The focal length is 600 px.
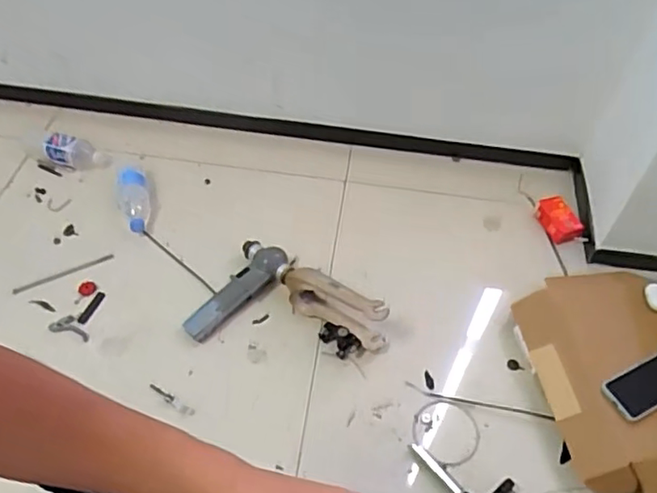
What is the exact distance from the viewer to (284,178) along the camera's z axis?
151.4 cm

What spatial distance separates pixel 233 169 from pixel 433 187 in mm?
498

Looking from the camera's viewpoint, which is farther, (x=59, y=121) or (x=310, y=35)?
(x=59, y=121)

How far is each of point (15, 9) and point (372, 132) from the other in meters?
0.89

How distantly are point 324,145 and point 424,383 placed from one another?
0.69 m

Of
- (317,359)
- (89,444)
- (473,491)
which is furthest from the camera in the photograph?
(317,359)

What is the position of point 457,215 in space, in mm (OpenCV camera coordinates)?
(314, -76, 1464)

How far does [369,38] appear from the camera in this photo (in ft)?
4.66

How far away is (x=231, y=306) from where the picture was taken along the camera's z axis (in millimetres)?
1224

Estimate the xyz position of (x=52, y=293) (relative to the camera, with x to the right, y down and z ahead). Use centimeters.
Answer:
(-56.0, 9.6, 122.7)

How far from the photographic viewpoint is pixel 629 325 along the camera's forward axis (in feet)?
3.77

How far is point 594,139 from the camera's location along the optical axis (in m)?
1.55

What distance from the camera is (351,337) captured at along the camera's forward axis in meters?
1.19

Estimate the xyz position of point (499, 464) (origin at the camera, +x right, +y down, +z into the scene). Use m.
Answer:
(0.300, 0.381, 1.057)

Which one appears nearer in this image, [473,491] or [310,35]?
[473,491]

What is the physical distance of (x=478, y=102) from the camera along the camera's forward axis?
1549 millimetres

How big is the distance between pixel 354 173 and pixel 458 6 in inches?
17.91

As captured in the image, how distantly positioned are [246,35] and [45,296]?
72.1 centimetres

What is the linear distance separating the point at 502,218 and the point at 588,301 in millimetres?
321

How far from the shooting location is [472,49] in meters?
1.42

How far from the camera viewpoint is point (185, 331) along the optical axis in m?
1.19

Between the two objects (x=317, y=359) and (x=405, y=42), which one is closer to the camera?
(x=317, y=359)

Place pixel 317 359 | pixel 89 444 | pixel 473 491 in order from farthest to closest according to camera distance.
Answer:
1. pixel 317 359
2. pixel 473 491
3. pixel 89 444
